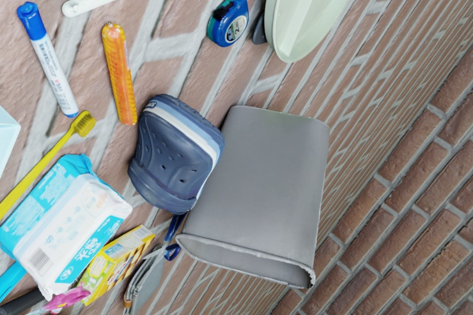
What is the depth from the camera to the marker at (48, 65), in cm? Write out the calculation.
Edge pixels: (24, 3), (71, 118)
Real size across the view ~ 10.6 cm
Size in pixels = sqrt((71 - 24)**2 + (118 - 3)**2) = 124 px
Focal length ~ 590 px
Distance from the camera = focal length * real size / size in pixels = 590 * 10.6 / 124 = 50.4 cm
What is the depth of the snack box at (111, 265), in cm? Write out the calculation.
Edge pixels: (82, 299), (154, 237)
Real size across the view ~ 14.1 cm
Size in pixels = sqrt((154 - 82)**2 + (299 - 237)**2) = 95 px
Distance from the camera = focal length * real size / size in pixels = 590 * 14.1 / 95 = 87.6 cm
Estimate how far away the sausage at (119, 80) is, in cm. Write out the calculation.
Edge pixels: (110, 22), (132, 125)
Real size across the view ~ 10.5 cm
Size in pixels = sqrt((132 - 110)**2 + (125 - 22)**2) = 105 px
Distance from the camera = focal length * real size / size in pixels = 590 * 10.5 / 105 = 59.0 cm
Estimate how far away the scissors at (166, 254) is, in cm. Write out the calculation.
Edge pixels: (185, 213), (143, 291)
Real size across the view ~ 14.9 cm
Size in pixels = sqrt((185 - 143)**2 + (291 - 213)**2) = 89 px
Distance from the camera = focal length * real size / size in pixels = 590 * 14.9 / 89 = 98.8 cm
